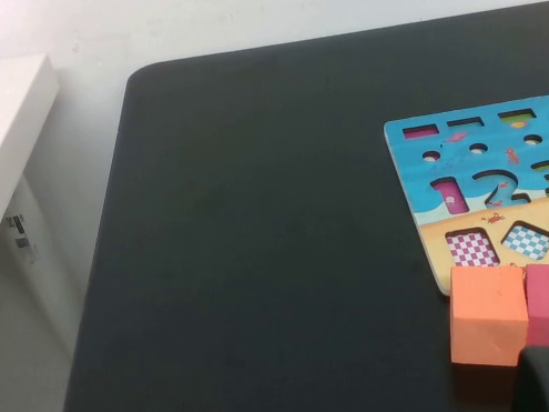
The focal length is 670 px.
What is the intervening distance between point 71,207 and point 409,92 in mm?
399

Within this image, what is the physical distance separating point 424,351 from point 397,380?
0.071ft

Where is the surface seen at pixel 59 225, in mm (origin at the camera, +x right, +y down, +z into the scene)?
(-236, 22, 759)

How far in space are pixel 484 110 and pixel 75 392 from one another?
0.331 m

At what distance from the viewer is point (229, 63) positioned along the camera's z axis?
61.4cm

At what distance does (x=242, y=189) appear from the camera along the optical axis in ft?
1.501

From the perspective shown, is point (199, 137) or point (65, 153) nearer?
point (199, 137)

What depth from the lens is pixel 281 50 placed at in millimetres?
621

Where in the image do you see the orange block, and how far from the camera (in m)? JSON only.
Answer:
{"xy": [488, 314], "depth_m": 0.297}

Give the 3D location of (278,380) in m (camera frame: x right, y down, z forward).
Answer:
(0.002, 0.084, 0.324)

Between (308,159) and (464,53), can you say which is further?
(464,53)

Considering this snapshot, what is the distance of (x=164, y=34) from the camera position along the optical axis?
2.067 ft

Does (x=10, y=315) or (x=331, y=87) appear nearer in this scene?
(x=331, y=87)

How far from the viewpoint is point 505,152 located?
0.437 m

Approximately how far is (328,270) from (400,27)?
328 mm

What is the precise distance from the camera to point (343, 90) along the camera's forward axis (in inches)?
21.64

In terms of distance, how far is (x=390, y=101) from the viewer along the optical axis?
524 millimetres

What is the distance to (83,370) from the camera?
1.153 ft
